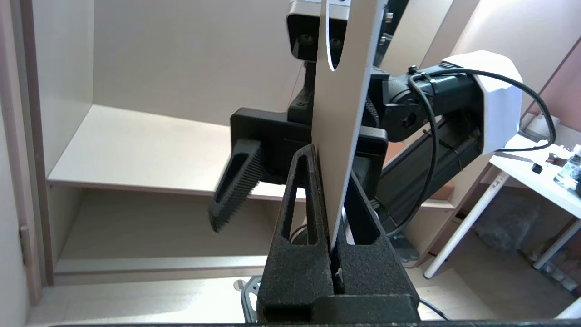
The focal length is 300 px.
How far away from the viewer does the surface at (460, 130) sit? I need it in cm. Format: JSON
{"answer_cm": 33.8}
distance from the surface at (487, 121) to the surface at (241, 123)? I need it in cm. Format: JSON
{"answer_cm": 27.7}
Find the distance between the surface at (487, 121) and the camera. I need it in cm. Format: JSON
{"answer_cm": 32.3}
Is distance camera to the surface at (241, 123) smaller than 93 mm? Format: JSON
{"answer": false}
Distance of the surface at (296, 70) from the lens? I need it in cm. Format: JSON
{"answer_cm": 117.0}
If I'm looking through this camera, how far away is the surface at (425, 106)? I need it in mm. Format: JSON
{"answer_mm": 287}
